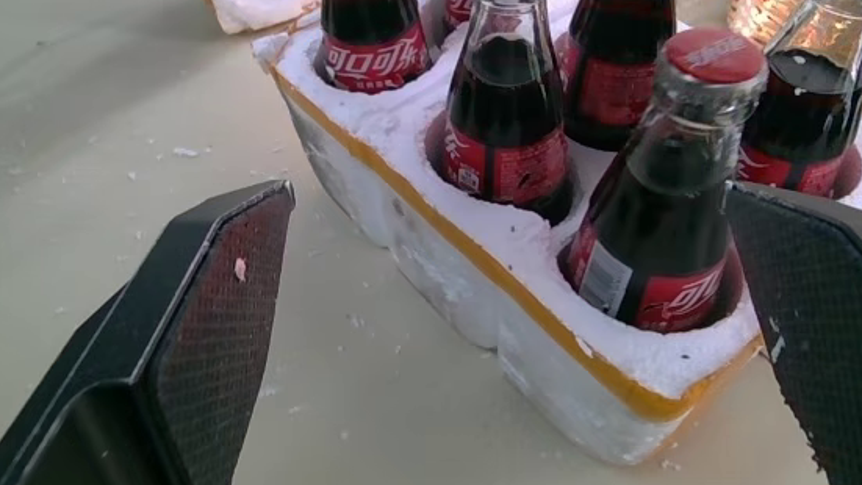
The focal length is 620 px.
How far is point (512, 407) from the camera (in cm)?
28.7
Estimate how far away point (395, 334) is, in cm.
31.7
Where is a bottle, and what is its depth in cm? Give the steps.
Pixel: (646, 255)
Endpoints: (620, 319), (755, 46)
Size in pixels = √((755 − 620)² + (319 − 46)²) = 305 px
Real size ≈ 9.3 cm
Distance = focal length × real size / size in pixels = 620 × 9.3 / 305 = 18.9 cm
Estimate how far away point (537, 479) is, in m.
0.265
